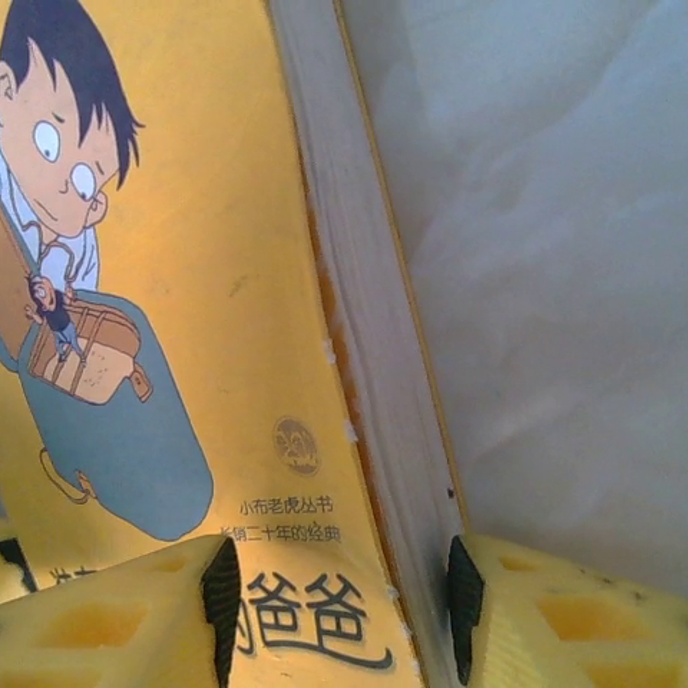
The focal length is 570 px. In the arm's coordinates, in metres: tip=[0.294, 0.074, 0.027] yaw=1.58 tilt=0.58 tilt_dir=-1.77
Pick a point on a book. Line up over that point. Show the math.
Book: at (136, 211)
Spot straight below the gripper: (343, 563)
Error right in the image ≈ -0.036 m
Error up in the image ≈ 0.055 m
Image right, in the arm's axes = (cos(yaw), sin(yaw)) = (cos(1.58), sin(1.58)) = (-0.009, 1.000)
Image up, in the arm's axes = (-sin(yaw), cos(yaw)) = (-1.000, -0.009)
Move = error right × image right + error up × image up = -0.036 × (-0.009, 1.000) + 0.055 × (-1.000, -0.009) = (-0.055, -0.036) m
Target = tip + move = (0.294, 0.074) + (-0.055, -0.036) = (0.239, 0.038) m
Distance to move = √((-0.055)² + (-0.036)²) = 0.066 m
Already lined up (within 0.02 m)? 0.066 ≥ 0.02, so no
